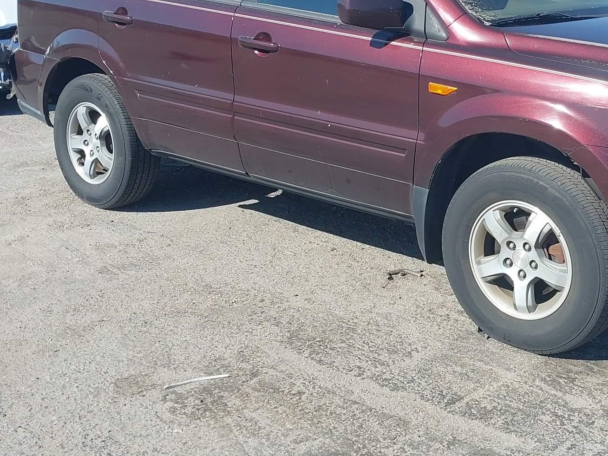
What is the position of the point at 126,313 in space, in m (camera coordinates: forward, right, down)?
(4.48, -0.78, 0.37)

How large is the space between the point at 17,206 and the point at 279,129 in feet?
7.01

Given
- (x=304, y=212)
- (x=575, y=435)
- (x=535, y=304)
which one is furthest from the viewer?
(x=304, y=212)

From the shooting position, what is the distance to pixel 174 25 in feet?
16.8

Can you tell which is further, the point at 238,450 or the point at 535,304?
the point at 535,304

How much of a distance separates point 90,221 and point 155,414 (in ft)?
8.03

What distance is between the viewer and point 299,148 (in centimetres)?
468

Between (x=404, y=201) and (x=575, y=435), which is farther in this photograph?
(x=404, y=201)

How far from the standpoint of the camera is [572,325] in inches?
146

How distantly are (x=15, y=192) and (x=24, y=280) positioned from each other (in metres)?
1.67

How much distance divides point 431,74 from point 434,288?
115 centimetres

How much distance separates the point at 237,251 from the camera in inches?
206

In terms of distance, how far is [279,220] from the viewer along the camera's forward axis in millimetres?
5733

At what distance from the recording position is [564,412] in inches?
137

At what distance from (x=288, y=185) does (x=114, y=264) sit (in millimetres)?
980

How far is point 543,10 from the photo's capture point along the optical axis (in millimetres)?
4267

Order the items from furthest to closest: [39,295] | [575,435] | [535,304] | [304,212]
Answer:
[304,212]
[39,295]
[535,304]
[575,435]

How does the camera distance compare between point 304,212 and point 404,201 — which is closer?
point 404,201

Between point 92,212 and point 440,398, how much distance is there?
3028 mm

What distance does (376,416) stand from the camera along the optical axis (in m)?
3.50

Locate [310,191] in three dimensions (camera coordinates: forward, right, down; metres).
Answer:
(4.80, 0.03, -0.18)

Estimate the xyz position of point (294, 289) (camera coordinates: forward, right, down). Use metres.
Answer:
(4.69, -0.04, 0.29)

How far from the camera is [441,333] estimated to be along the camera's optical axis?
418cm
